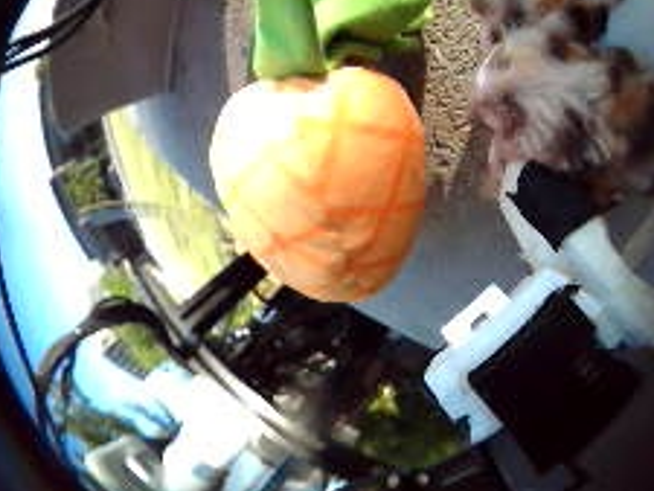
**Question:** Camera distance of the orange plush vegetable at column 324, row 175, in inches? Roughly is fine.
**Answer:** 2 in

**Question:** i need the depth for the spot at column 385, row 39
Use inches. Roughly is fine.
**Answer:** 2 in

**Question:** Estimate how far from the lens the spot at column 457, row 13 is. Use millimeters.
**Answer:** 46 mm

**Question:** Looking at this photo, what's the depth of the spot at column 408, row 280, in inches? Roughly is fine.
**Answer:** 7 in

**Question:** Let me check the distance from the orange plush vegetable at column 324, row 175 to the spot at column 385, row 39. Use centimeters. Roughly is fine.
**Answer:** 5 cm

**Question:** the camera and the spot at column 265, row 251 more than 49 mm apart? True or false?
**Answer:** true

